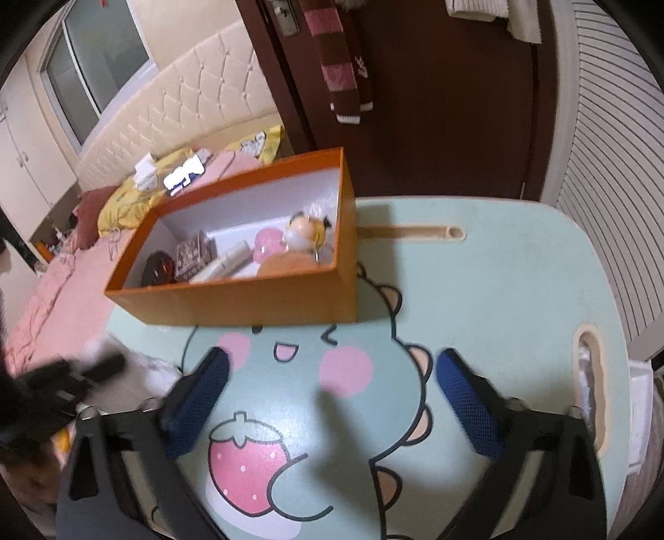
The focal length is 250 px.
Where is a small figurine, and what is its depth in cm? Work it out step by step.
Location: (305, 233)
Opposite edges: (299, 251), (312, 216)
Size in pixels = √((312 - 299)² + (251 - 216)²) = 37 px
Real size ≈ 3.0 cm
Distance from the camera = focal length · real size / size in pixels = 250 · 3.0 / 37 = 20.3 cm
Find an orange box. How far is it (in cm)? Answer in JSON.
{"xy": [233, 207], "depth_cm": 24.5}
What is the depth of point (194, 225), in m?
0.27
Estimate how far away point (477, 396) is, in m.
0.07
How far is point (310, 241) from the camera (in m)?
0.19
